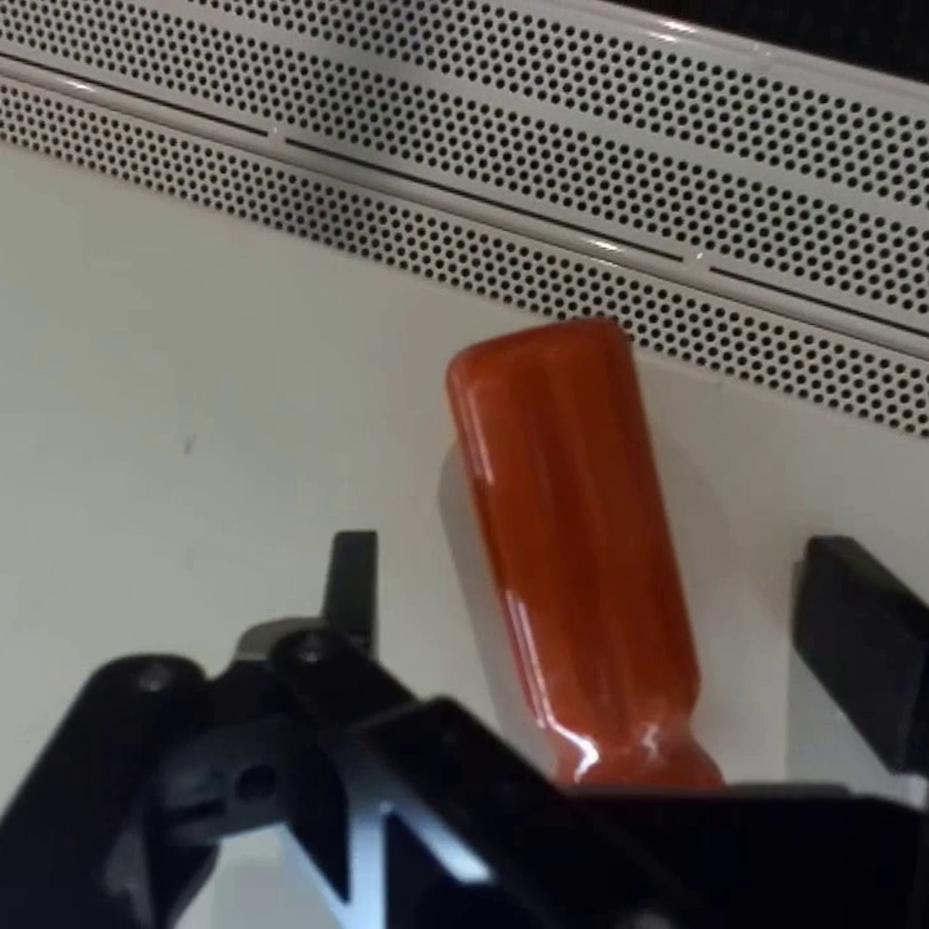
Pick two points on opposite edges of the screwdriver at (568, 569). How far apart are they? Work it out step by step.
Actual span ≈ 2.8 cm
Edges: (494, 585), (672, 547)
Apparent span = √((672 - 494)² + (585 - 547)²) = 182 px
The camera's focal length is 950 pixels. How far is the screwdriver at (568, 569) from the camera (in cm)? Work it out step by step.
Distance from the camera = focal length · actual span / apparent span = 950 · 2.8 / 182 = 14.6 cm
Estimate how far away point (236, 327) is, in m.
0.171
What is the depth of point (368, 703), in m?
0.105
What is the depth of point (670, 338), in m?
0.320
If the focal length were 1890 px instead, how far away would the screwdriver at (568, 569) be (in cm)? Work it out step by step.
Distance from the camera = focal length · actual span / apparent span = 1890 · 2.8 / 182 = 29.1 cm
